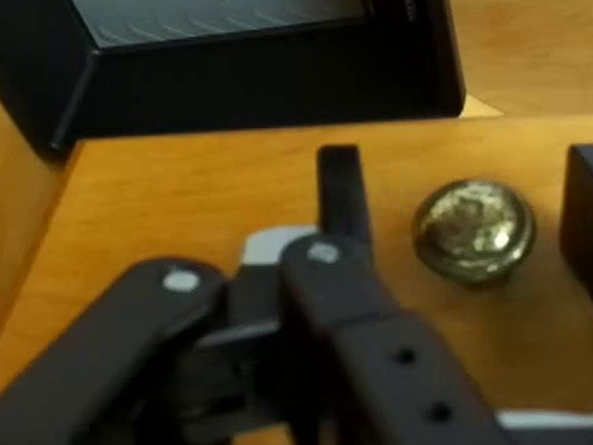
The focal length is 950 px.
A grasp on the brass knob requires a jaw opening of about 2.1 cm.
